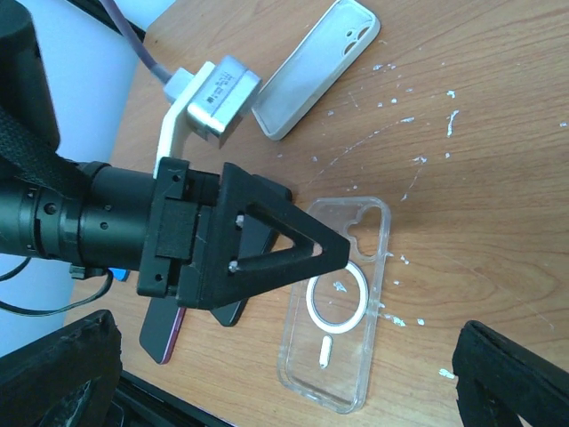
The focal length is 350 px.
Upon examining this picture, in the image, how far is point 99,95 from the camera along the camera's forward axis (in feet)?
2.61

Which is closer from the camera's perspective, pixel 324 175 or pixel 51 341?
pixel 51 341

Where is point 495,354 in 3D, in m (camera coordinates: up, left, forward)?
(-0.032, -0.047, 0.076)

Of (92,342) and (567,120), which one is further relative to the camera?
(567,120)

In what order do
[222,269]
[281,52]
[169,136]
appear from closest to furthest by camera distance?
[222,269] → [169,136] → [281,52]

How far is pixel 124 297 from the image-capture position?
50.4 cm

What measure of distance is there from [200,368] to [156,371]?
0.280 feet

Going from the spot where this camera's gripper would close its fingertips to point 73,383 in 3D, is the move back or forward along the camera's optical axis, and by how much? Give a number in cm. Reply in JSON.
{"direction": "back", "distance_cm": 2.0}

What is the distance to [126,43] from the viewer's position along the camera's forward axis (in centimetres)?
85.3

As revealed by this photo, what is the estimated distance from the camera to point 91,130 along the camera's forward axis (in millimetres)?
775

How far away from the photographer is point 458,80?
0.25 m

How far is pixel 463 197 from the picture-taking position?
8.88 inches

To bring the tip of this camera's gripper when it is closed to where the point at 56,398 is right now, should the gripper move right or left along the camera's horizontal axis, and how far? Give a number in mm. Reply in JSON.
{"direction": "left", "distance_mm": 48}

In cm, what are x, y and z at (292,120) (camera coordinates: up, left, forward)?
(9.2, -0.9, 34.9)

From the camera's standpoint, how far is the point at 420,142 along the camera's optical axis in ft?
0.84

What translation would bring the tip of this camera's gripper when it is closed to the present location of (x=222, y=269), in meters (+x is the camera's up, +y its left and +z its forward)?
(0.007, 0.029, 0.061)

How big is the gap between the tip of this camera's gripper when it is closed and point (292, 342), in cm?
20.2

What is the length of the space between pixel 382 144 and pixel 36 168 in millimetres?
230

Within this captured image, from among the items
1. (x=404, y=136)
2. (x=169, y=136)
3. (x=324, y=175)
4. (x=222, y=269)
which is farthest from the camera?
(x=324, y=175)

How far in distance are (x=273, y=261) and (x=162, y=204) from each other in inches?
2.37

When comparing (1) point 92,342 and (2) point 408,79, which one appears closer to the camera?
(1) point 92,342

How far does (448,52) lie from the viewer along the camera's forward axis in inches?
10.35

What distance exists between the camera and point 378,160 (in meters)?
0.28

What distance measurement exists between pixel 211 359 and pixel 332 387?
0.14m

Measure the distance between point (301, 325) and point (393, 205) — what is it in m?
0.12

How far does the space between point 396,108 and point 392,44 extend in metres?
0.07

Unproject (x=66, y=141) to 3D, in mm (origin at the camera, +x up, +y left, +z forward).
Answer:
(150, 466, 736)
